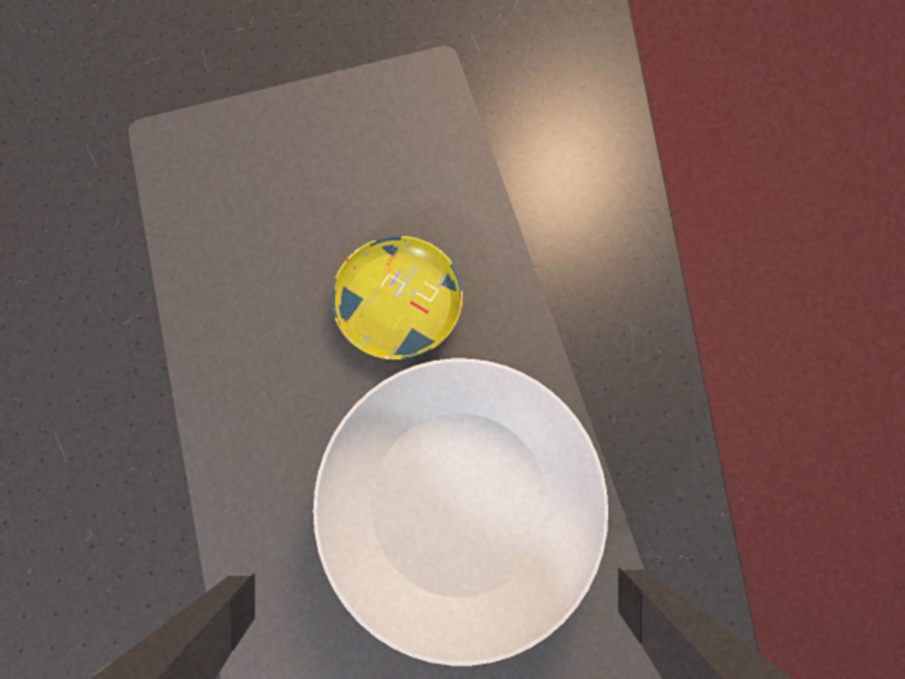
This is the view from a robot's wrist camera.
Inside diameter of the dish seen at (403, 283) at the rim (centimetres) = 8.5
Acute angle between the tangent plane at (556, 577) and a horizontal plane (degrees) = 49
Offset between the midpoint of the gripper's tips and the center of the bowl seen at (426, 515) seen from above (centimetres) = 2.7
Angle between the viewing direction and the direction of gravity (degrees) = 16
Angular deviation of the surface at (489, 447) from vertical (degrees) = 90
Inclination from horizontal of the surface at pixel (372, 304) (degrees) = 0
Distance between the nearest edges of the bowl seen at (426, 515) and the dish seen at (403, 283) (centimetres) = 2.2
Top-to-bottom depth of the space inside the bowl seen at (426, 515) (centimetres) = 3.8
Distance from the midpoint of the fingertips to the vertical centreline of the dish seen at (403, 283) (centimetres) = 16.1
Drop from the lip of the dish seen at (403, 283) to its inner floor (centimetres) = 1.1
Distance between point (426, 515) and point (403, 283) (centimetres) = 15.5
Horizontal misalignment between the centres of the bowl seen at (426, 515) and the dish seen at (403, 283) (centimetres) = 13.9
